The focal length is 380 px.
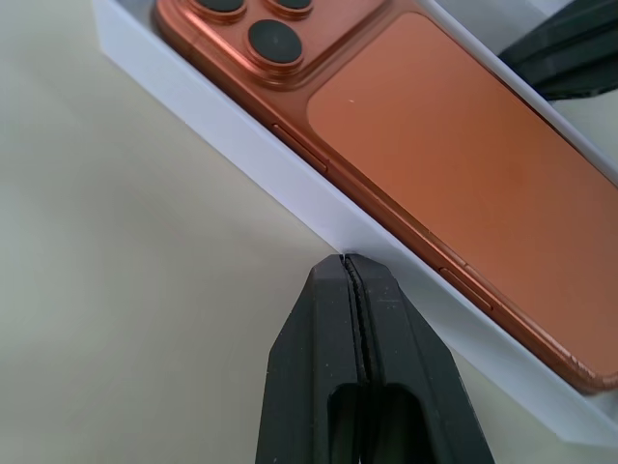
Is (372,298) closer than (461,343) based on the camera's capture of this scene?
Yes

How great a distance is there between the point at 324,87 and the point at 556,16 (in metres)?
0.094

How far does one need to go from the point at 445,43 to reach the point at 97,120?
0.099 meters

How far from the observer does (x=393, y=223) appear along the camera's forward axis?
0.282 ft

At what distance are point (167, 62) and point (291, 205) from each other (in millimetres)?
44

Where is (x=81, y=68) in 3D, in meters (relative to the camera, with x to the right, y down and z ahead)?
(-0.059, -0.043, 0.098)

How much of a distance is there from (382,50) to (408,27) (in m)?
0.015

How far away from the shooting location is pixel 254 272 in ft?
0.315

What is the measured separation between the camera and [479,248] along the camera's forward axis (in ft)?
0.290

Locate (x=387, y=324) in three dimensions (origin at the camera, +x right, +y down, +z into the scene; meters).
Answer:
(0.013, 0.015, 0.064)

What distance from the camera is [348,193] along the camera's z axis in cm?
8.8

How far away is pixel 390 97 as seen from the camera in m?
0.096

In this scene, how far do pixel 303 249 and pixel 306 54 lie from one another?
49mm

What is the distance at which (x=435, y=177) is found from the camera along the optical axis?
0.091 m

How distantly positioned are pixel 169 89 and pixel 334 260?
58mm

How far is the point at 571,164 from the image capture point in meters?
0.112

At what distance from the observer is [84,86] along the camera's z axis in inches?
3.80

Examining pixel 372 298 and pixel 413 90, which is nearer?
pixel 372 298

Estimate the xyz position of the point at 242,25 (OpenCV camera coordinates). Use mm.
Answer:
(-15, -48, 86)

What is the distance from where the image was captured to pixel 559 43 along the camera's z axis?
12.3 cm
